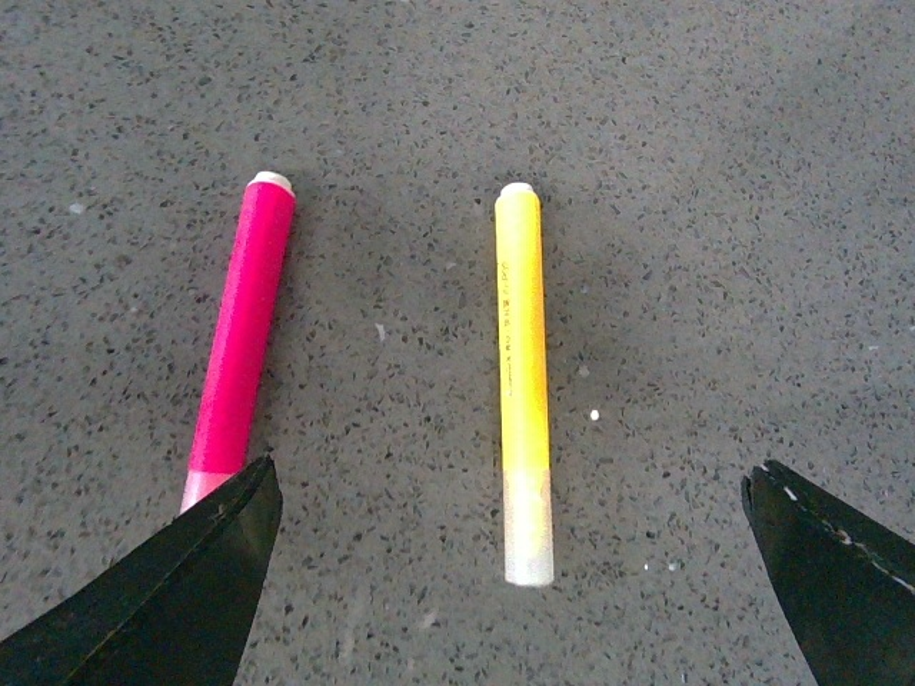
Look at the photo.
What offset, measured in the gripper's frame, separates the fingertips from the pink pen at (255, 265) in metres?
Answer:
Left by 0.072 metres, up by 0.004 metres, forward by 0.091 metres
